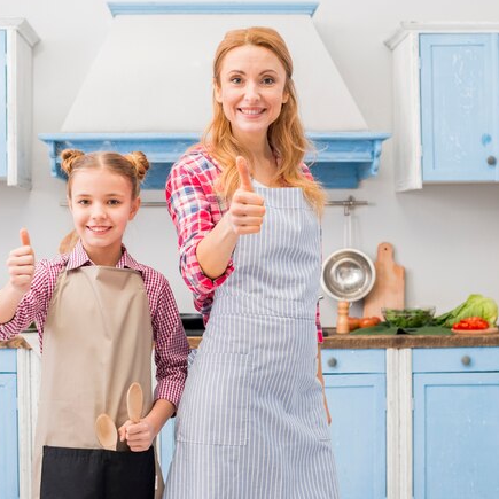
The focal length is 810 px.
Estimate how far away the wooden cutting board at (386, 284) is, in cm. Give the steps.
Edges: (389, 242), (370, 317)
Physical size ≈ 36.7 cm
Apparent size = √((389 − 370)² + (317 − 242)²) = 77 px
Distance from the camera = focal length × physical size ÷ apparent size = 810 × 36.7 ÷ 77 = 386.1 cm
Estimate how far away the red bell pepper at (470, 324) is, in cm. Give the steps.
Edges: (452, 326), (490, 325)
Physical size ≈ 15.6 cm
Apparent size = √((490 − 452)² + (326 − 325)²) = 38 px
Distance from the camera = focal length × physical size ÷ apparent size = 810 × 15.6 ÷ 38 = 332.5 cm
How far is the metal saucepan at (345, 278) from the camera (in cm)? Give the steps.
Edges: (349, 248), (349, 302)
Physical size ≈ 25.8 cm
Apparent size = 302 − 248 = 54 px
Distance from the camera = focal length × physical size ÷ apparent size = 810 × 25.8 ÷ 54 = 387.0 cm
